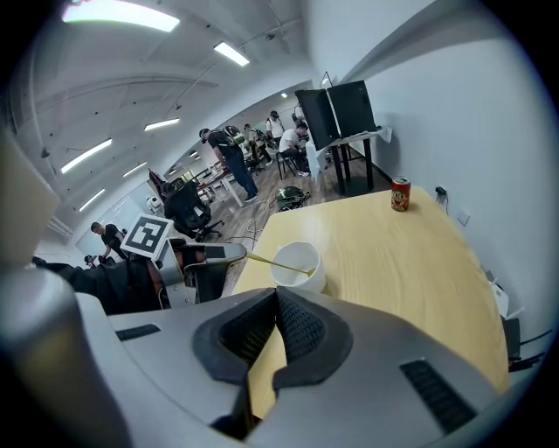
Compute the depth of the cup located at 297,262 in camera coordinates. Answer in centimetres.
28.9 cm
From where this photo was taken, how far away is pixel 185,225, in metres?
1.950 m
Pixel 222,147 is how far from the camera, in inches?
81.2 in
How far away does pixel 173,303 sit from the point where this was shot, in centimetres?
13.2 cm
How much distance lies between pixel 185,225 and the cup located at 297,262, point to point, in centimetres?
228.4 cm
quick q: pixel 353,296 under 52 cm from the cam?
yes
